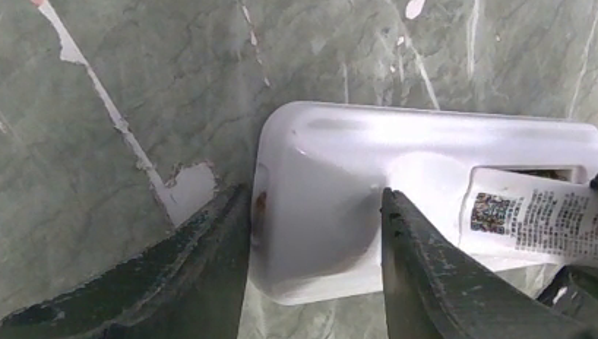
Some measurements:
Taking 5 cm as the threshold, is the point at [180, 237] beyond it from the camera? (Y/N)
Y

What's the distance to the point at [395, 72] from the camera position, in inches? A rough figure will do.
Roughly 7 in.

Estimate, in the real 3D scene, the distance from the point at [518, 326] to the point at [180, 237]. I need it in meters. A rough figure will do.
Just about 0.06 m.

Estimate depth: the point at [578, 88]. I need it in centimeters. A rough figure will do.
Close to 23 cm.

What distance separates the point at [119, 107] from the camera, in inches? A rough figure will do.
About 5 in.

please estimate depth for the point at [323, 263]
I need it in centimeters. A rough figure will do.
Roughly 15 cm.

